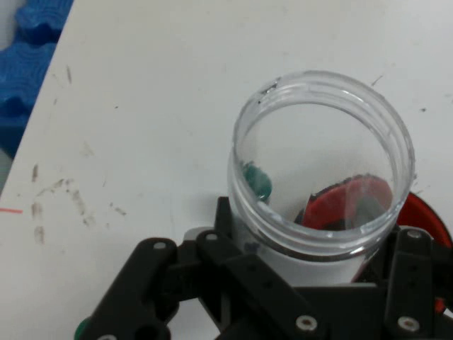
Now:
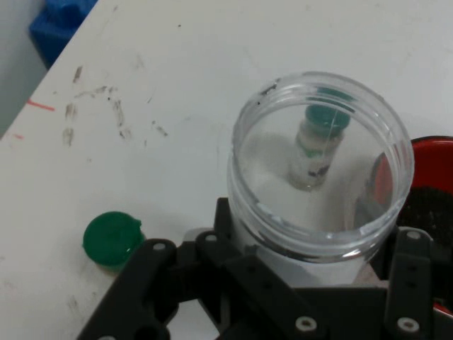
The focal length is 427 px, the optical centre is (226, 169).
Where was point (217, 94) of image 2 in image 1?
[162, 166]
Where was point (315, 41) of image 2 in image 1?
[237, 98]
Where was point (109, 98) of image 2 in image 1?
[67, 190]
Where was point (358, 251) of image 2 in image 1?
moved
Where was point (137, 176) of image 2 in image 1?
[107, 258]
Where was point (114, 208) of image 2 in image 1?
[93, 292]
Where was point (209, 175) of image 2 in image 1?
hidden
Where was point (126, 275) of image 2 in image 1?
on the gripper
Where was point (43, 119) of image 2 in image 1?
[13, 223]
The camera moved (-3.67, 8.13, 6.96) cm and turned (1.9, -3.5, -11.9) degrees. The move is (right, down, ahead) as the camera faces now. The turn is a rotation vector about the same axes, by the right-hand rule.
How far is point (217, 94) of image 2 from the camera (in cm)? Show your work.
Same point in image 1: (162, 166)
Lens distortion: small
Without the rotation = (162, 166) rotated by (-1.9, 3.5, 11.9) degrees = (189, 170)
Shift in y = 170 − 94 = 76 px
Pixels from centre = 170 − 169 = 1 px
Depth = (focal length × move down − pixels from centre × move ahead) / shift = (427 × 8.13 − 1 × 6.96) / 76 = (3471.51 − 6.96) / 76 = 3464.55 / 76 = 45.6 cm
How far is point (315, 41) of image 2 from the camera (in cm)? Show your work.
Same point in image 1: (237, 98)
Lens distortion: small
Without the rotation = (237, 98) rotated by (-1.9, 3.5, 11.9) degrees = (276, 119)
Shift in y = 119 − 41 = 78 px
Pixels from centre = 119 − 169 = -50 px
Depth = (focal length × move down − pixels from centre × move ahead) / shift = (427 × 8.13 − (-50) × 6.96) / 78 = (3471.51 − (-348)) / 78 = 3819.51 / 78 = 49.0 cm
